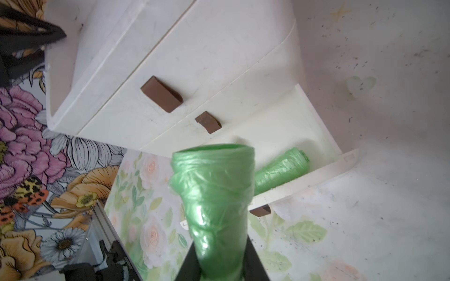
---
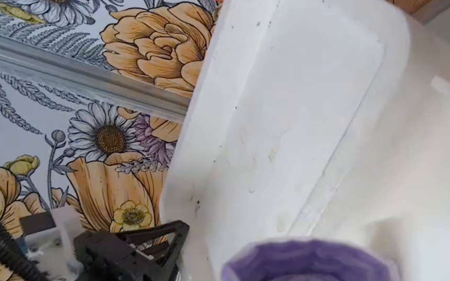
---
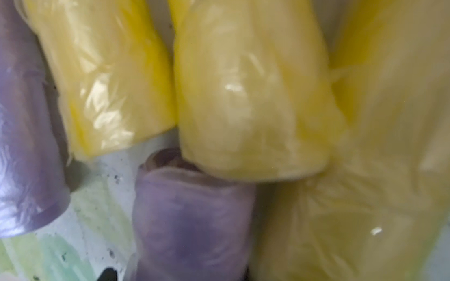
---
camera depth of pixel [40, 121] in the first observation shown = 444 mm
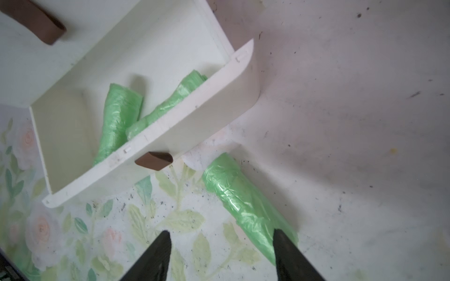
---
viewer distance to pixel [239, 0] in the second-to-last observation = 57 mm
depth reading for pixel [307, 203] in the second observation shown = 206 mm
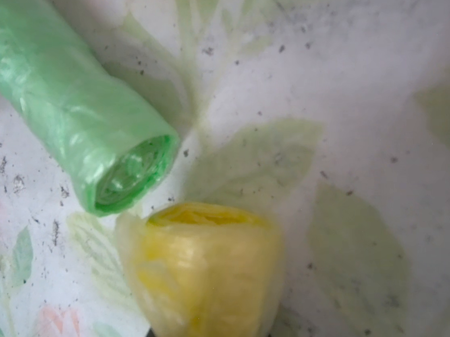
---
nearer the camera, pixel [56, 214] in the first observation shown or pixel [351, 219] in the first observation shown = pixel [351, 219] in the first observation shown
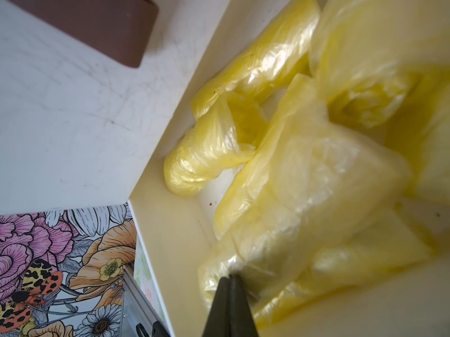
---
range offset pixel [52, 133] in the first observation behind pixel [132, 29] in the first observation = 355 mm
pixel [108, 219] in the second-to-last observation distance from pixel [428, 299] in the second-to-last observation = 116 mm
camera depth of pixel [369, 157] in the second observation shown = 184 mm
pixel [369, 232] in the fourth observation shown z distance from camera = 148 mm
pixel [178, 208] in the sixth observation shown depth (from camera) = 178 mm
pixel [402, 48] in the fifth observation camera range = 76 mm
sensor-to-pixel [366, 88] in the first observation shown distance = 232 mm
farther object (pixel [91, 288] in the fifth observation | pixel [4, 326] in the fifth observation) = pixel [4, 326] in the fifth observation
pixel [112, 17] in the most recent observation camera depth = 61 mm
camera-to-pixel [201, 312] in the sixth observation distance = 134 mm
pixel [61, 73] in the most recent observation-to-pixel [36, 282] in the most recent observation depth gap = 358 mm
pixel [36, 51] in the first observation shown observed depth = 204 mm
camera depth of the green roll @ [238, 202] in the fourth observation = 152 mm
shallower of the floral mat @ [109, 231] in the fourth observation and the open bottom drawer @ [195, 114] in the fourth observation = the open bottom drawer
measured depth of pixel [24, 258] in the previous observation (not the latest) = 145 mm
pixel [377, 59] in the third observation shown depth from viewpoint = 68 mm
